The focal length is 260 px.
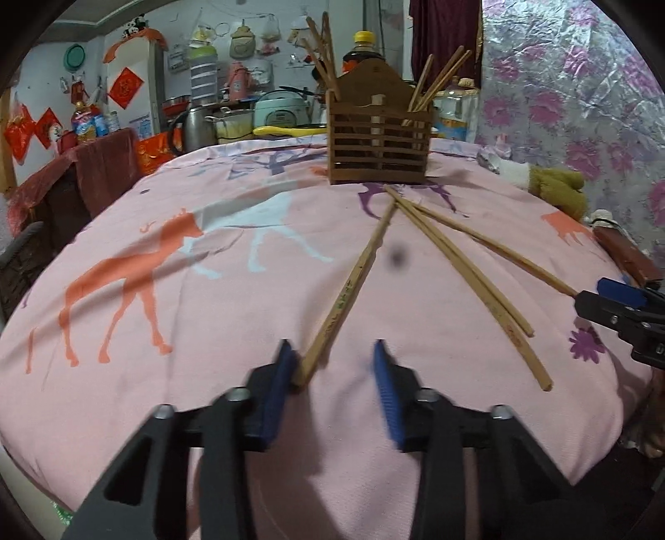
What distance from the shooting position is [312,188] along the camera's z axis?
0.307 m

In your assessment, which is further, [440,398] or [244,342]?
[244,342]

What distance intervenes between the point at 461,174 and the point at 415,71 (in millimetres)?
940

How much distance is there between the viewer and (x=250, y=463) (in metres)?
0.081

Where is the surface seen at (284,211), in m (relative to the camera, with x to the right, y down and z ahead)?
(-0.052, -0.075, 0.258)

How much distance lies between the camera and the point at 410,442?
0.207 feet

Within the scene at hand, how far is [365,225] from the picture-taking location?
23.6cm

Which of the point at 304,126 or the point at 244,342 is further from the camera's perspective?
the point at 304,126

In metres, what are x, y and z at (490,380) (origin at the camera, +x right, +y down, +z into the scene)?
(0.083, 0.051, 0.109)

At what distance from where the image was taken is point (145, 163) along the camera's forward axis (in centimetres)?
144.3

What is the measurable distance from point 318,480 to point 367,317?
9.4 cm

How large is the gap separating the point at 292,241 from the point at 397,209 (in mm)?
126

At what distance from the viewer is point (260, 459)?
8.3 cm

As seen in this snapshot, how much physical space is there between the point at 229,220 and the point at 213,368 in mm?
175

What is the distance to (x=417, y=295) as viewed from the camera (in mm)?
162

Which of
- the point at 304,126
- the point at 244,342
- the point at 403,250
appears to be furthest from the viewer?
the point at 304,126

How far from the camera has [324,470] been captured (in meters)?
0.081

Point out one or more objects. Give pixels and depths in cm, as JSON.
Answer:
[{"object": "pink cloth", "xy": [166, 332], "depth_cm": 13.2}]
